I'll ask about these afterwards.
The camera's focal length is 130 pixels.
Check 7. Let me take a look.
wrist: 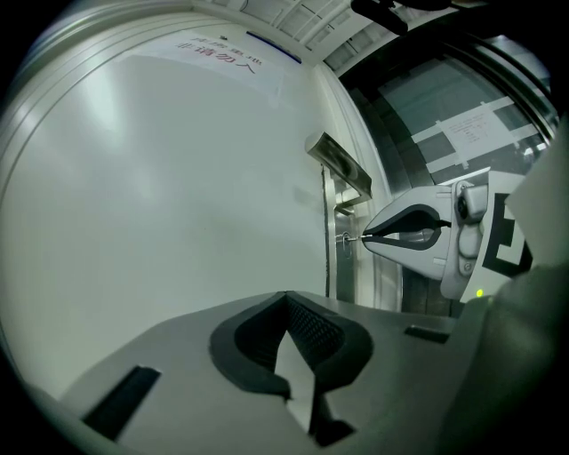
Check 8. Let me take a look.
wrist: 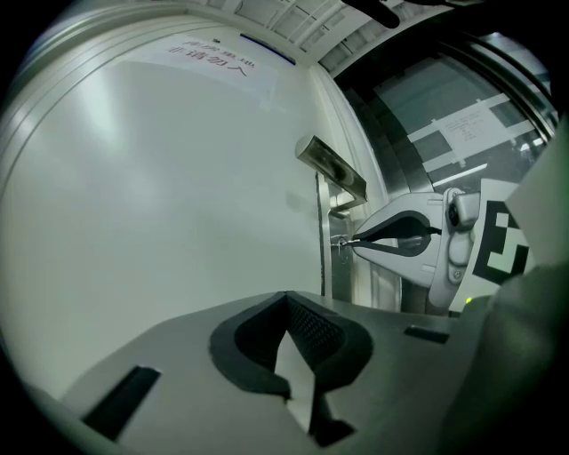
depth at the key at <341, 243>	188 millimetres.
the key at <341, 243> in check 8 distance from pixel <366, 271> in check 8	71 millimetres.
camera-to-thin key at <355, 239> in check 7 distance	199 millimetres.
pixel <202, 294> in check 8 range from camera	90 millimetres.
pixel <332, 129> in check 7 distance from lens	296 millimetres.
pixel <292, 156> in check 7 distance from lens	180 millimetres.
